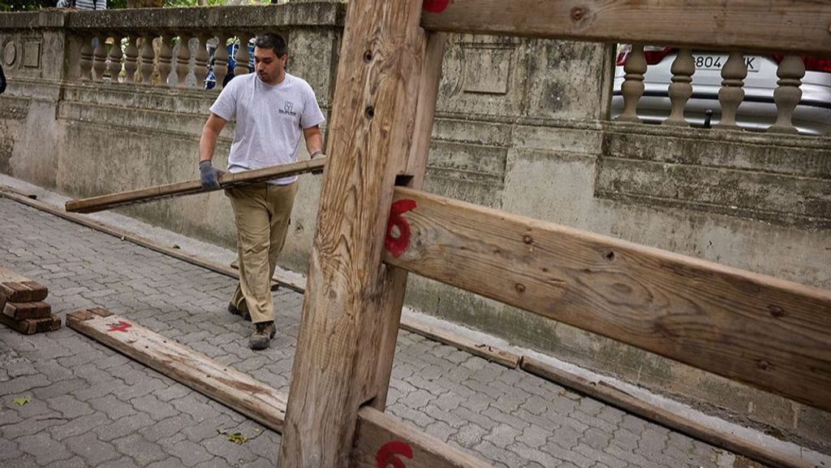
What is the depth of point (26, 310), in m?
4.094
